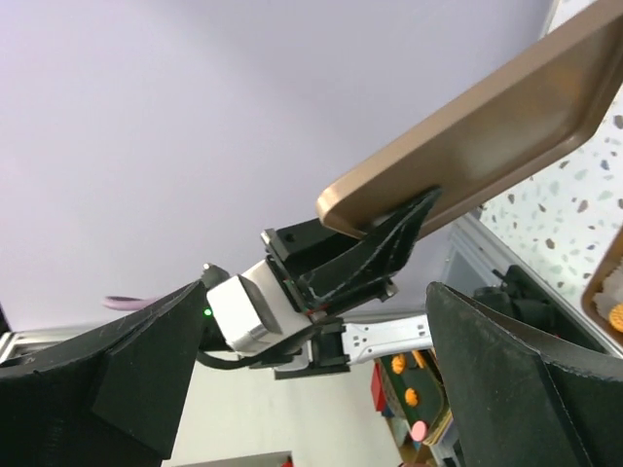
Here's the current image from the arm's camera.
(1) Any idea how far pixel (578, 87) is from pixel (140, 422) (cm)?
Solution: Somewhere around 25.8 cm.
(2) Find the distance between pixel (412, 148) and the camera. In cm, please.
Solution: Close to 18.4 cm.
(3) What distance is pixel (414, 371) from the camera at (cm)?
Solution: It's about 95.1 cm away.
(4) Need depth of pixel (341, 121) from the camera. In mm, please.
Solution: Maybe 663 mm.
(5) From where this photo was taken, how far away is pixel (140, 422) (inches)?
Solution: The camera is 3.7 in from pixel (140, 422).
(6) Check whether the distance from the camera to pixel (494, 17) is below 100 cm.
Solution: Yes.
